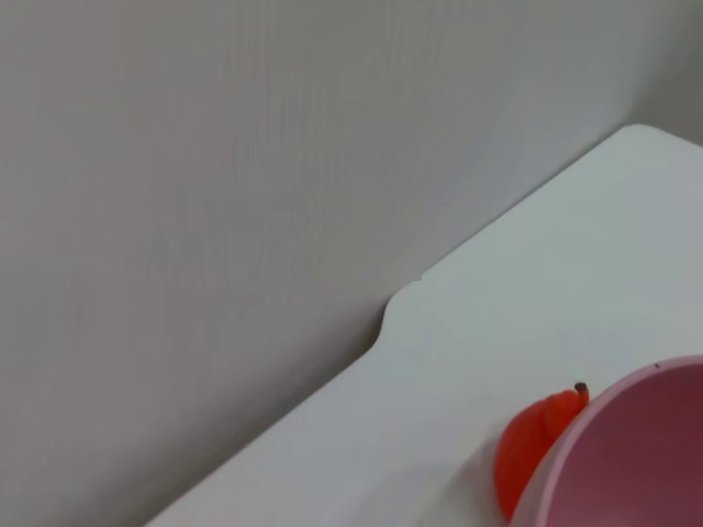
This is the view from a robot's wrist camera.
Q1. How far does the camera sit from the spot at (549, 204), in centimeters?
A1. 57.7 cm

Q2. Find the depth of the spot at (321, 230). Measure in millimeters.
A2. 379 mm

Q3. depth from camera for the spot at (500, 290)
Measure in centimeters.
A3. 49.8 cm

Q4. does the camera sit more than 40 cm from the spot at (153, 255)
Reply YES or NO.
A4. NO

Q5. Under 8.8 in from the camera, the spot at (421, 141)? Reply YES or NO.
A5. NO

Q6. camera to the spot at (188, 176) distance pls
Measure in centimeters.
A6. 28.5 cm

